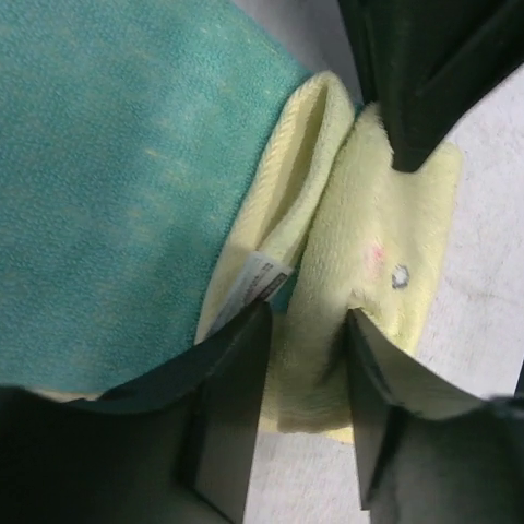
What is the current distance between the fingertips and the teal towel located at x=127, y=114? The teal towel located at x=127, y=114 is 0.082 m away.
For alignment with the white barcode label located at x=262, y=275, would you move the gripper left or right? Left, as far as I can tell.
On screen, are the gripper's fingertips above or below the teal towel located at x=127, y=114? In the picture, the gripper's fingertips are below the teal towel located at x=127, y=114.
